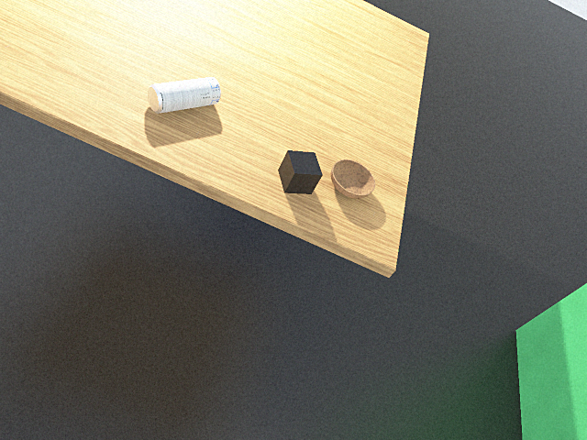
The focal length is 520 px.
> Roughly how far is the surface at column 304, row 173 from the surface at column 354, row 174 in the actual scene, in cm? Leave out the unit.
16
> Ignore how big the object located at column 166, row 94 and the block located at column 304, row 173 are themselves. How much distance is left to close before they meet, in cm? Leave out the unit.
18
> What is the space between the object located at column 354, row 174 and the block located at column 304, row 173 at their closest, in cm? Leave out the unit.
4
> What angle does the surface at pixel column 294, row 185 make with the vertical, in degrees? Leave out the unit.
0
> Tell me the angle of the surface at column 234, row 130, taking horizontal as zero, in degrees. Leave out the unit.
0
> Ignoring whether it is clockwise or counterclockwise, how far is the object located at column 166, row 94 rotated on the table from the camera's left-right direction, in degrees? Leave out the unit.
35
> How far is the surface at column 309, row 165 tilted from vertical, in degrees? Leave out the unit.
90
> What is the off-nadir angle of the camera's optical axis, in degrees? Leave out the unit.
43
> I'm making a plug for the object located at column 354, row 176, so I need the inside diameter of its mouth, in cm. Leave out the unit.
9
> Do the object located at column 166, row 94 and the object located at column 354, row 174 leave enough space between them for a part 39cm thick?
No
